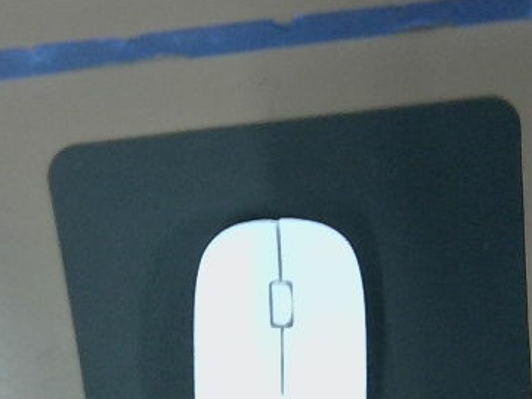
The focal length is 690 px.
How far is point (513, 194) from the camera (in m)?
0.24
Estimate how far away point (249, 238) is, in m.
0.24
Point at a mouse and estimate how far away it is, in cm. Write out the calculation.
Position in the image: (281, 359)
Edges: (194, 375), (365, 375)
Size in the image = 365 - 194 = 171 px
Actual size: about 6.0 cm
Depth = focal length * actual size / size in the image = 690 * 6.0 / 171 = 24.2 cm
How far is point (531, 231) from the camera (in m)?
0.25
